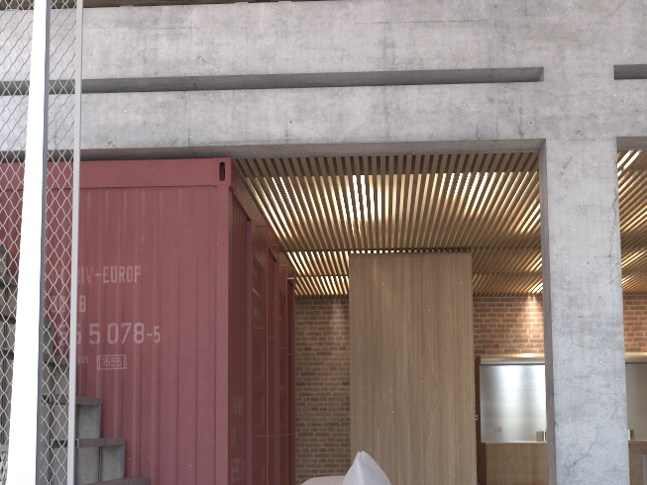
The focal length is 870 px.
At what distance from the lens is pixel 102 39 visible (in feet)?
23.2

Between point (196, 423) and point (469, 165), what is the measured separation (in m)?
3.07

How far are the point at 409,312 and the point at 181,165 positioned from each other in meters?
4.29

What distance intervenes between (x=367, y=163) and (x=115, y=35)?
2.21 m

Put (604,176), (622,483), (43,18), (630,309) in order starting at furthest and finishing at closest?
1. (630,309)
2. (604,176)
3. (622,483)
4. (43,18)

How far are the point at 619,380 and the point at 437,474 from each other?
4.16 m

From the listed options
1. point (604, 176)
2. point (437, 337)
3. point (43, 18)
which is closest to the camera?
point (43, 18)

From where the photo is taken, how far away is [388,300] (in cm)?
1041

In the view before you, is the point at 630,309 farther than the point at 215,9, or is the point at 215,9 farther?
the point at 630,309

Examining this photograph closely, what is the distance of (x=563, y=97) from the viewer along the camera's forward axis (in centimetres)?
671

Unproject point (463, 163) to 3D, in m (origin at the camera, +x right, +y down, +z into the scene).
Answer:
(1.16, -0.64, 7.28)

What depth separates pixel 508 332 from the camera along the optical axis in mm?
14155

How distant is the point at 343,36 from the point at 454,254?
418 centimetres

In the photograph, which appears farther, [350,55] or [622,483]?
[350,55]

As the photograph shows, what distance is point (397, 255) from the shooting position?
10.5 m

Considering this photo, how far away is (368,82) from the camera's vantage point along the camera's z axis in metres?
7.08

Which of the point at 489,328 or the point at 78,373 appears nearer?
the point at 78,373

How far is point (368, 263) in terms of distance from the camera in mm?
10522

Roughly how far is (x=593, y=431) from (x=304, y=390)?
27.6 ft

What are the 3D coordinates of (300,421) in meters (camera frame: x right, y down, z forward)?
(-0.38, 2.94, 14.08)

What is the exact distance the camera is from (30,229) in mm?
2761

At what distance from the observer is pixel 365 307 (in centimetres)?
1040

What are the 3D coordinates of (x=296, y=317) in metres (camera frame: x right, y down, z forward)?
(-0.45, 1.25, 14.46)
